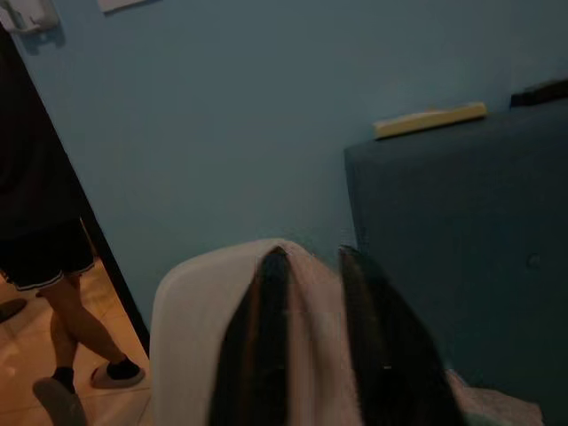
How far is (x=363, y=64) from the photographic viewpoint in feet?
1.762

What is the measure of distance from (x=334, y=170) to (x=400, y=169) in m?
0.126

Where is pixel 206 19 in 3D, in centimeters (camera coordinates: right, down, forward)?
(-11.7, -27.8, 52.6)

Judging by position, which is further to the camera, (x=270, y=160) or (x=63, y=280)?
(x=63, y=280)

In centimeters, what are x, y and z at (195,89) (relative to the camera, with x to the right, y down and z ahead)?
(-14.0, -18.5, 55.7)

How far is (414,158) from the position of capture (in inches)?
18.93

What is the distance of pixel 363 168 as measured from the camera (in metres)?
0.492

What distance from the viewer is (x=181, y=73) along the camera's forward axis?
55.0 cm

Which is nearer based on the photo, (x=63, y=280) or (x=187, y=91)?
(x=187, y=91)

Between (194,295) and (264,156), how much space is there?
251 mm

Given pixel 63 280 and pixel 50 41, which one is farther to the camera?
pixel 63 280

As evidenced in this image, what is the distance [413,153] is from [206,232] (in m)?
0.357

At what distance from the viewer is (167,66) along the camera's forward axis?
0.547 metres

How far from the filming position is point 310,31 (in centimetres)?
52.8

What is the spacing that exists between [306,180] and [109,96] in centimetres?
34.0

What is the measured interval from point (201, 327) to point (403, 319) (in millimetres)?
540

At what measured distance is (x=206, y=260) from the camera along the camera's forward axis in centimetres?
58.9

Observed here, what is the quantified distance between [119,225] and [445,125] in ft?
1.830

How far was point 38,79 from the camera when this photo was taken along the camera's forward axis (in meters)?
0.560

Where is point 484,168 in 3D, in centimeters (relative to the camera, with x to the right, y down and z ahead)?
(26.3, -5.2, 47.3)

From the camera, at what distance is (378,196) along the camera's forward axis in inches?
19.50
